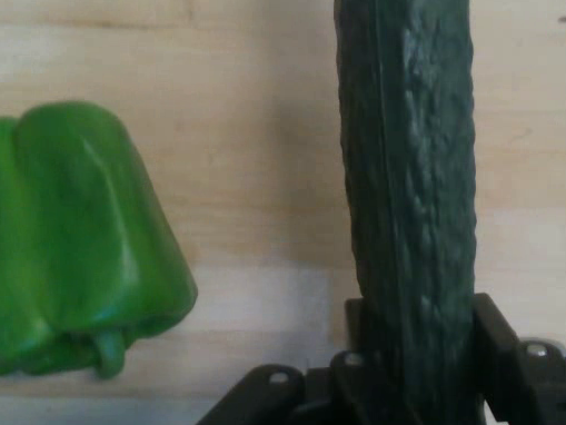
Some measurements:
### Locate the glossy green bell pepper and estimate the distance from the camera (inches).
(59,237), 8 inches

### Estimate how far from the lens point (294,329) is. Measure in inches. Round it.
The photo places point (294,329) at a depth of 10 inches.

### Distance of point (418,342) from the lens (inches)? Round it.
Seen from the camera, point (418,342) lies at a depth of 6 inches.

